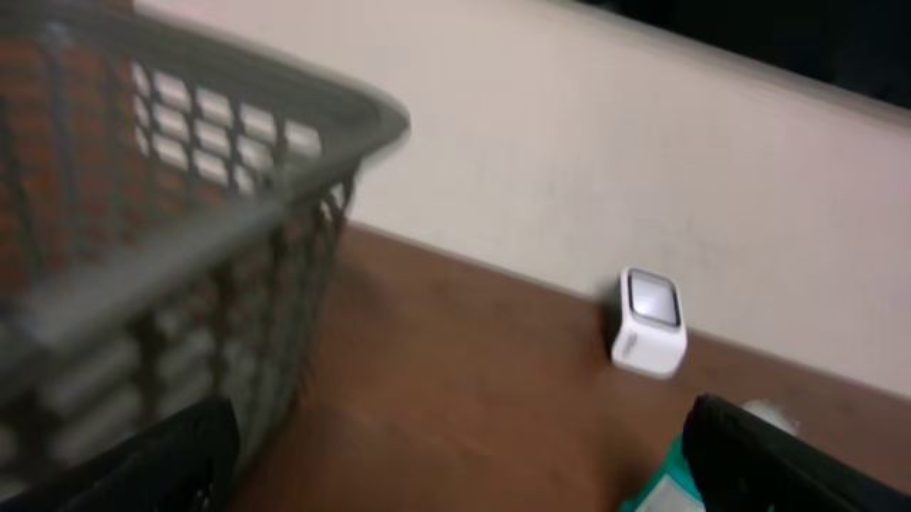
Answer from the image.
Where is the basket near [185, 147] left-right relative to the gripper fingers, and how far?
20.5 cm to the left, approximately.

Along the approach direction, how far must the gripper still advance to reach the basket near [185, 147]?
That'd be 27.3 cm.

